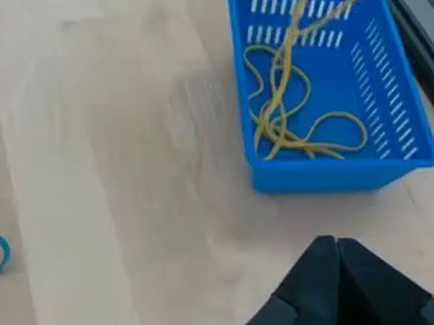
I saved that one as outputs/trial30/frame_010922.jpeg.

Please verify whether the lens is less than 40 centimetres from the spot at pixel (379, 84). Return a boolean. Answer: true
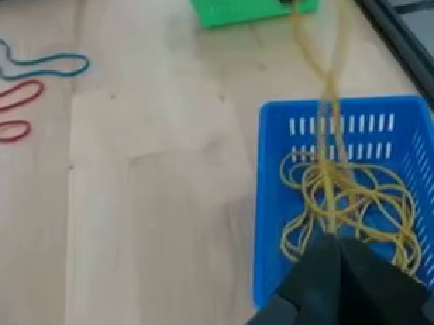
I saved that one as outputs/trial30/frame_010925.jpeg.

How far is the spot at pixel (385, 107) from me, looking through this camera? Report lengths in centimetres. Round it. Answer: 30
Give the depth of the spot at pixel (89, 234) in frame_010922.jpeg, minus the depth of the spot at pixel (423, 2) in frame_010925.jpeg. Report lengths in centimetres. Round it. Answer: -168
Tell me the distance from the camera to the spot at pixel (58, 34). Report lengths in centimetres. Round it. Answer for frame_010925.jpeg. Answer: 52
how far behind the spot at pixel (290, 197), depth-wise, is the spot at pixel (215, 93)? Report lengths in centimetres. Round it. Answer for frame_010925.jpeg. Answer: 10
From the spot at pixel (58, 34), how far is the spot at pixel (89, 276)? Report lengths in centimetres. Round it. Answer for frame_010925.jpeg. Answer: 31
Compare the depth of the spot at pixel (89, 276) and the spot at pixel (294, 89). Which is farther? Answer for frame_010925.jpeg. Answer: spot at pixel (294, 89)
